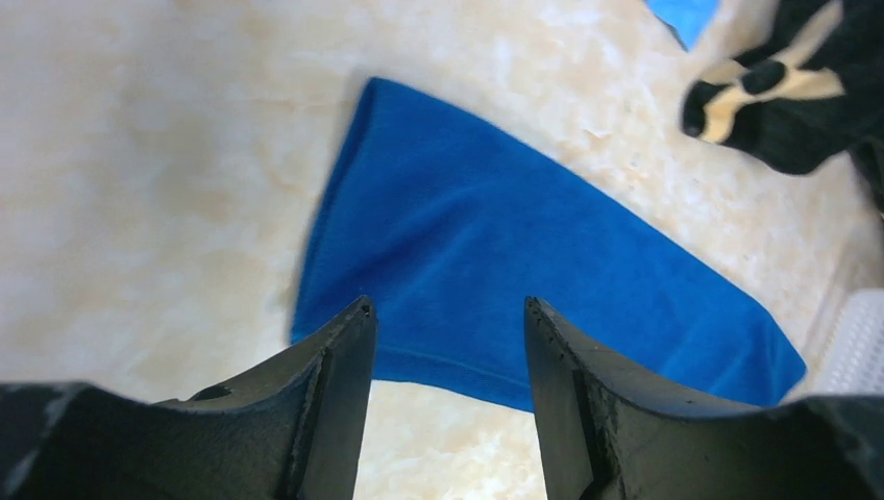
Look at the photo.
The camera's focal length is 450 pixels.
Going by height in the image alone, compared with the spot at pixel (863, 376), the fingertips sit higher.
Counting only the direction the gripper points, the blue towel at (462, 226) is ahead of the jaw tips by 94 millimeters.
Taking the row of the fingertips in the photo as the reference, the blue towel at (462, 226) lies above it.
